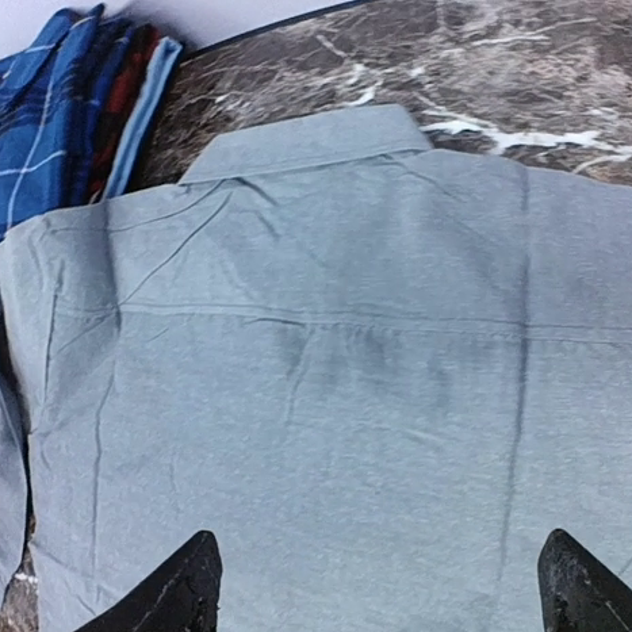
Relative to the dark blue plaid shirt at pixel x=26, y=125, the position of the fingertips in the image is lower.
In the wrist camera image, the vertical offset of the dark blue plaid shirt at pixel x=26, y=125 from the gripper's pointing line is 112 mm up.
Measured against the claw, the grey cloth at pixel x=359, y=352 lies left.
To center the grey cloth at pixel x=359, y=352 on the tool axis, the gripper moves 11 mm left and 25 mm down.
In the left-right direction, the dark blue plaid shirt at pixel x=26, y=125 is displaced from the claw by 279 mm left.
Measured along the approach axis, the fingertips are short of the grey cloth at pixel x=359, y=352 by 138 mm.
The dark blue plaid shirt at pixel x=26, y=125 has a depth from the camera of 269 mm.
